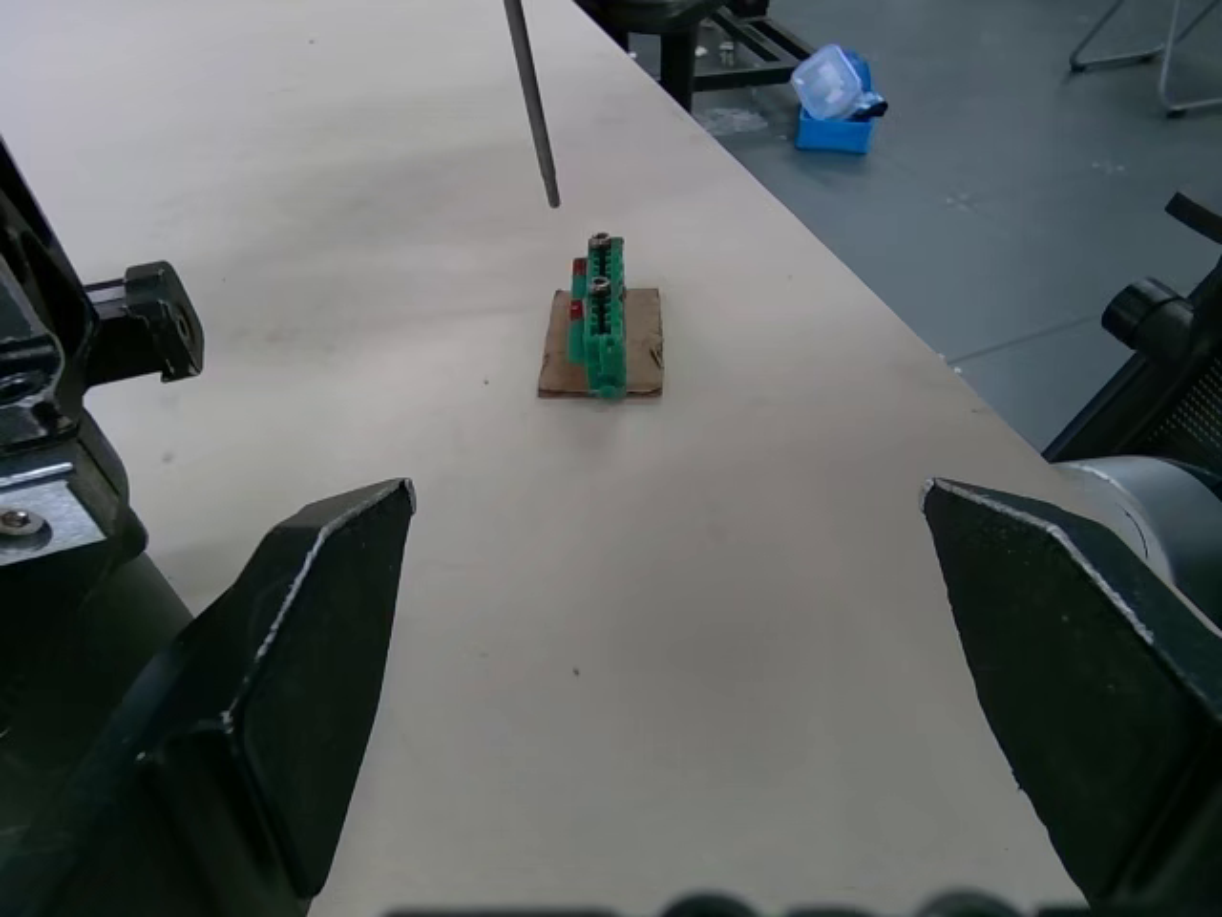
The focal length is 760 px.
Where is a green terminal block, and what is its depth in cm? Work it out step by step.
Position in the image: (596, 304)
Endpoints: (569, 316), (623, 316)
Span in the image = 623 − 569 = 54 px
Physical span ≈ 1.3 cm
Depth = focal length × physical span / span in the image = 760 × 1.3 / 54 = 18.3 cm
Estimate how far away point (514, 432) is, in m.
0.159
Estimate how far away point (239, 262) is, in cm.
21.0
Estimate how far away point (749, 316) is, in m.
0.186
